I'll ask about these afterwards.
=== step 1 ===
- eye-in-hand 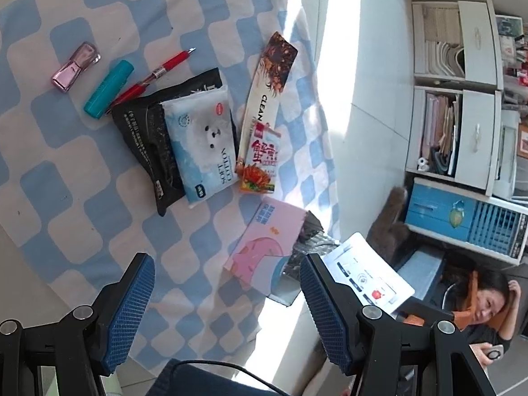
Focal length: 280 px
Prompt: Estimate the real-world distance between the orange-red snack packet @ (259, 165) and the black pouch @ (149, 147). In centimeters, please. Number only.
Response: 17.7

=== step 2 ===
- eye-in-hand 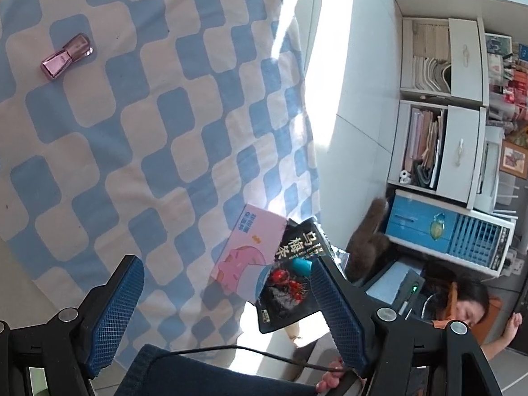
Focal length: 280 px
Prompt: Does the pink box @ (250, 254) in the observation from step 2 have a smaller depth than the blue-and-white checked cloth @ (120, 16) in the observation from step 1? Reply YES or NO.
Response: NO

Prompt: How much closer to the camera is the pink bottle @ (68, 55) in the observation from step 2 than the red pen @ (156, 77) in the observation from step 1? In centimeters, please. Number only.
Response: 7.4

